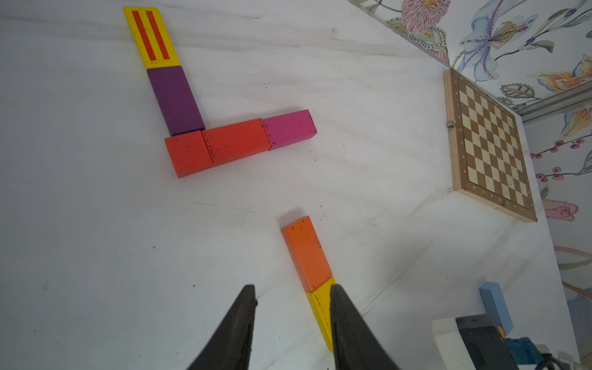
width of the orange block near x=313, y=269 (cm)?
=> 3.0 centimetres
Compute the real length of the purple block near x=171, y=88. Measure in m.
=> 0.059 metres
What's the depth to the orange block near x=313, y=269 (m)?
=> 0.197 metres
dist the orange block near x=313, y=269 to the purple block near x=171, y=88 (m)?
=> 0.200 metres
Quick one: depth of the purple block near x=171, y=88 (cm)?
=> 18.1 centimetres
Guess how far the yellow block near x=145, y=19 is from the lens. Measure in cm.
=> 18.5 centimetres
